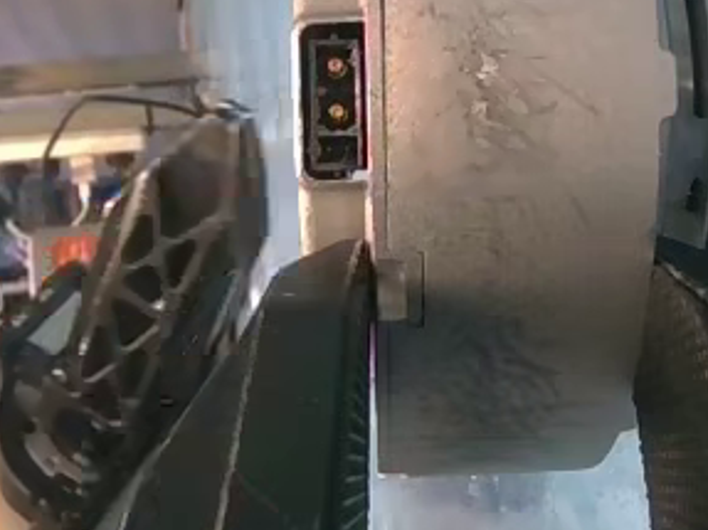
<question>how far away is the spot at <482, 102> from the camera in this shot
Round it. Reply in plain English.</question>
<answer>The camera sees the spot at <482, 102> at a depth of 8 cm.</answer>
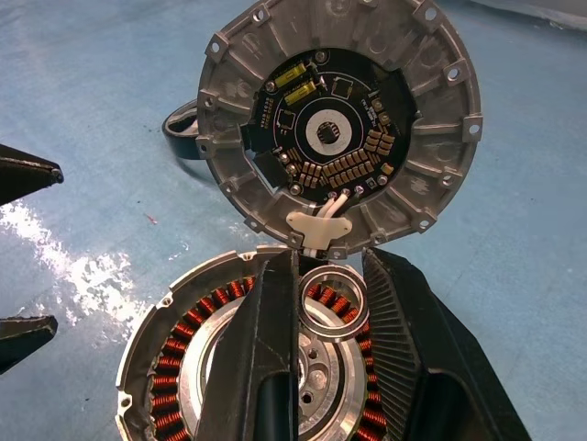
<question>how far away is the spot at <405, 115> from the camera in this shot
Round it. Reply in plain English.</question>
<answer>The camera sees the spot at <405, 115> at a depth of 11 cm.</answer>
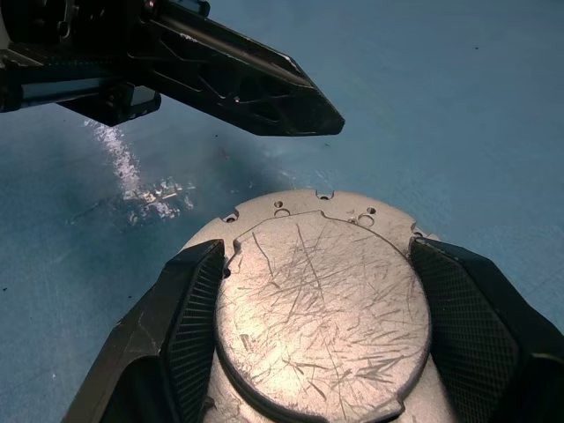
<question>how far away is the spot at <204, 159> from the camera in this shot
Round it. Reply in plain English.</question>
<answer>The camera sees the spot at <204, 159> at a depth of 18 cm.</answer>
